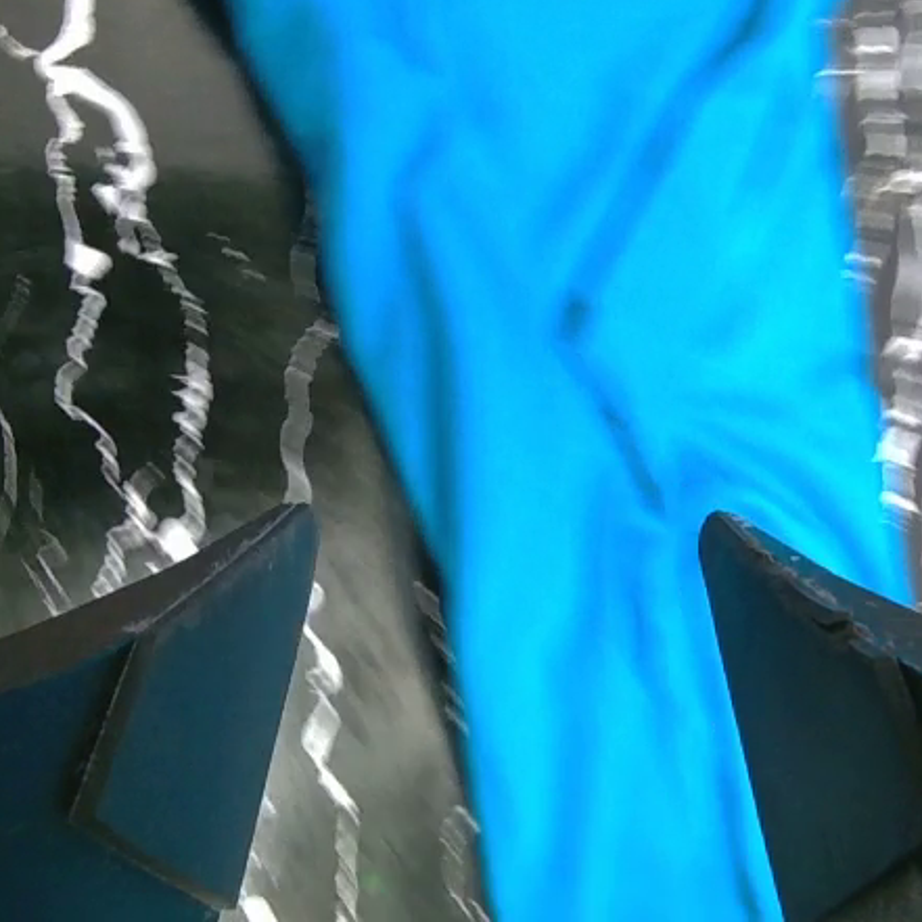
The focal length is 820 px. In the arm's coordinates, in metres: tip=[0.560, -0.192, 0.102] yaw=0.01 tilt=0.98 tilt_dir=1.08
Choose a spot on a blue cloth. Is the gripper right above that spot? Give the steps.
Blue cloth: at (559, 126)
Going straight down, the gripper lands at: (327, 485)
Error right in the picture ≈ 0.065 m
Error up in the picture ≈ 0.103 m
Picture right, in the arm's axes = (cos(yaw), sin(yaw)) = (cos(0.01), sin(0.01)) = (1.000, 0.010)
Picture up, in the arm's axes = (-sin(yaw), cos(yaw)) = (-0.010, 1.000)
Move = error right · picture right + error up · picture up = 0.065 · (1.000, 0.010) + 0.103 · (-0.010, 1.000) = (0.064, 0.104) m
Target = tip + move = (0.560, -0.192) + (0.064, 0.104) = (0.624, -0.088) m
Distance to move = √(0.064² + 0.104²) = 0.122 m
Lined up (within 0.02 m)? 0.122 ≥ 0.02, so no
